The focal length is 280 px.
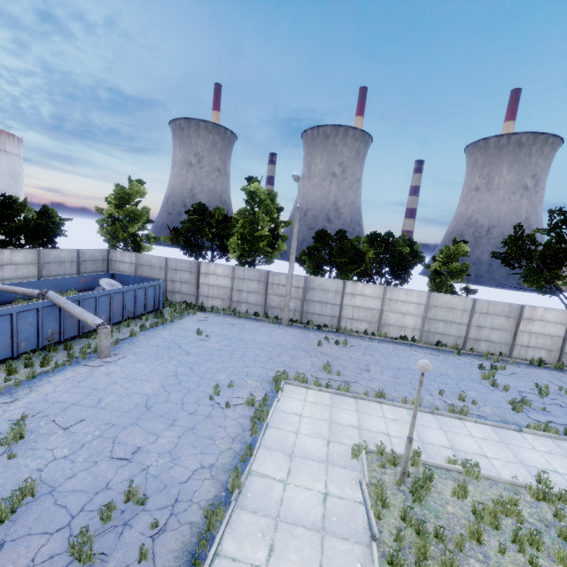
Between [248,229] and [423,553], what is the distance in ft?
62.9

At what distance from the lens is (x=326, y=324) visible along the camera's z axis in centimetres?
2158

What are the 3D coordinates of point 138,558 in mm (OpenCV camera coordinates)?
(-2561, 4863, 5012)

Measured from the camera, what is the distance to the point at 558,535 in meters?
6.52

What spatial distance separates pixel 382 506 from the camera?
267 inches

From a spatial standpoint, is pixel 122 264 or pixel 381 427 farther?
pixel 122 264

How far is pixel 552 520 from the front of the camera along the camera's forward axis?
23.0 feet

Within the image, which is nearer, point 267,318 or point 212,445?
point 212,445

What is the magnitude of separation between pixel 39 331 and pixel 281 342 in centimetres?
1168

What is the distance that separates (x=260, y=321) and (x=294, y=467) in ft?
45.5

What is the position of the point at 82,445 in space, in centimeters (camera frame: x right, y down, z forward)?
(-543, 438, 767)

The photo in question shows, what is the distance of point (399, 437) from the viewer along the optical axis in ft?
31.3

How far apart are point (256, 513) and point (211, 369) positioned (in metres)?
7.07

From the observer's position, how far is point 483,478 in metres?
8.10

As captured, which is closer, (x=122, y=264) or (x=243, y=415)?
(x=243, y=415)

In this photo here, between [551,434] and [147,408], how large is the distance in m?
14.5

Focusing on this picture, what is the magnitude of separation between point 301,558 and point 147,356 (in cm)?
1052

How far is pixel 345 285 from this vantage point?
2091cm

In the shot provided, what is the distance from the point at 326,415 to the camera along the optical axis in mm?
10266

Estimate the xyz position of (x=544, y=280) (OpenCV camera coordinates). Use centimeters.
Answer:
(2102, -25, 2284)

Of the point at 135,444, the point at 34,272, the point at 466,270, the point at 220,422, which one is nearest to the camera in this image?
the point at 135,444

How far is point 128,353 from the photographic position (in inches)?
527

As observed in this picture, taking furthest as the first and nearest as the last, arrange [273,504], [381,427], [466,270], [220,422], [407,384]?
[466,270], [407,384], [381,427], [220,422], [273,504]
